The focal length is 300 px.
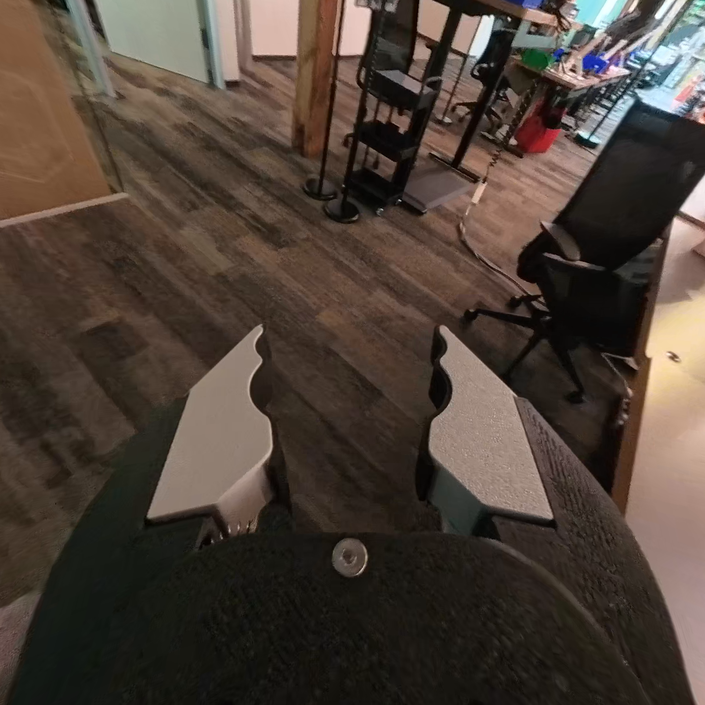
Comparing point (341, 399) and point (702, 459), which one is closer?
point (702, 459)

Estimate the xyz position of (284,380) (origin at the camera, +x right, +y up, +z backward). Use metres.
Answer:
(-0.281, -0.118, -1.227)

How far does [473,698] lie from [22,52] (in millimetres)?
2049

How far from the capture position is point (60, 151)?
137.0 centimetres

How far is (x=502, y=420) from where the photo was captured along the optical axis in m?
0.081

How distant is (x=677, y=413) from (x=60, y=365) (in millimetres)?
1766

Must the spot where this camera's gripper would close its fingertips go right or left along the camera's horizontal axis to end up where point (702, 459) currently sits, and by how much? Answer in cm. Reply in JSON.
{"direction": "right", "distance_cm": 62.2}

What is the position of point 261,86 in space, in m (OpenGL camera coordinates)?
(-0.943, 2.752, -3.056)

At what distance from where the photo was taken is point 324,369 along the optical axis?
1297 mm

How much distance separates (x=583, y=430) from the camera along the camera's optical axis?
1.416m

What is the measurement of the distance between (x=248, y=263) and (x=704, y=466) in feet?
5.601

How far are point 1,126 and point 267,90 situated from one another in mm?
2579

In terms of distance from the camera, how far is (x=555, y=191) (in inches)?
122.36

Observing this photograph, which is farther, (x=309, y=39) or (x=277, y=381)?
(x=309, y=39)

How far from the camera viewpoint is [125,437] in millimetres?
986

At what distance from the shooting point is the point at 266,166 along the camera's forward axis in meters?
2.168

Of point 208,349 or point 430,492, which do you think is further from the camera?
point 208,349

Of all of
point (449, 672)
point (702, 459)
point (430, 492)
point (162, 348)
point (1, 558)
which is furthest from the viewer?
point (162, 348)

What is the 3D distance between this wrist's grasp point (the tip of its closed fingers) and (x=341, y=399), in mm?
1100

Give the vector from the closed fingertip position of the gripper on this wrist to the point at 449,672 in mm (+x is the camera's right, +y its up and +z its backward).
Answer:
(13, -56, 114)

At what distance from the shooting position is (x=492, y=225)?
2388 millimetres

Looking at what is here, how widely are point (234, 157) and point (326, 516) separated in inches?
95.07

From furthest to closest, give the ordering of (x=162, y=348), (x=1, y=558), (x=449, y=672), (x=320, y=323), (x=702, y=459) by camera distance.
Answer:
(x=320, y=323) → (x=162, y=348) → (x=1, y=558) → (x=702, y=459) → (x=449, y=672)

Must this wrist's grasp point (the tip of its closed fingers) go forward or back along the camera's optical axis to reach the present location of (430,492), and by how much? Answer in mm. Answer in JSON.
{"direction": "back", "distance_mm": 80}

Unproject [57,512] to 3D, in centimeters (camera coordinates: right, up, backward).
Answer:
(-84.3, -45.5, -84.4)

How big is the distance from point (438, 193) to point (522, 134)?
2260 mm

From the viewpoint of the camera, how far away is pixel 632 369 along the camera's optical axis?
5.700ft
